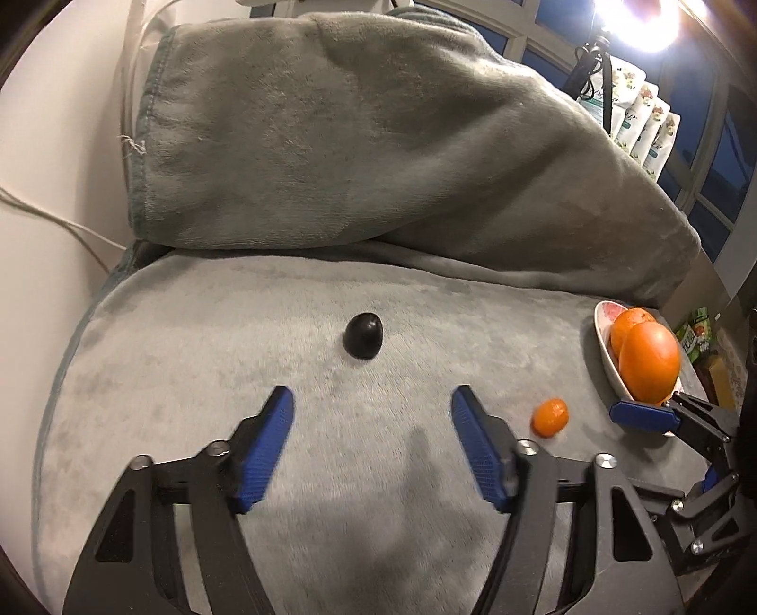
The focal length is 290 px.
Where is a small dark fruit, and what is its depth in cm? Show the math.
Position in the image: (362, 336)
Edges: (354, 357), (373, 313)
Size in the image = √((373 - 354)² + (357 - 313)²) = 48 px
Real size ≈ 2.9 cm
Distance from the camera = focal length × real size / size in the image = 290 × 2.9 / 48 = 17.5 cm
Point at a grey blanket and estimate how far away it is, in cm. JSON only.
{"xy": [379, 156], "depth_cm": 18.1}
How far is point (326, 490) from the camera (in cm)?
11.8
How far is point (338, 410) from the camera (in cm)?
15.0
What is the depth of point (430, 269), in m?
0.260
